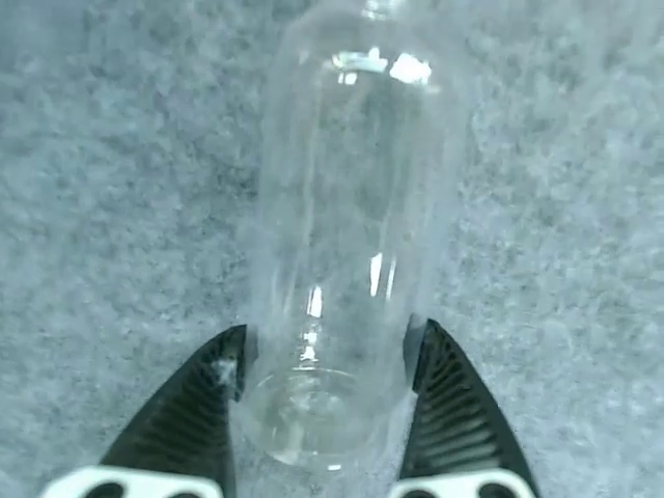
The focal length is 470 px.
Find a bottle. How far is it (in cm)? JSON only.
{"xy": [367, 111], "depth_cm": 11.6}
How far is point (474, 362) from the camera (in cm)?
13.8
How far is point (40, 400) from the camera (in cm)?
13.3
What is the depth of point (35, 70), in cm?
10.9
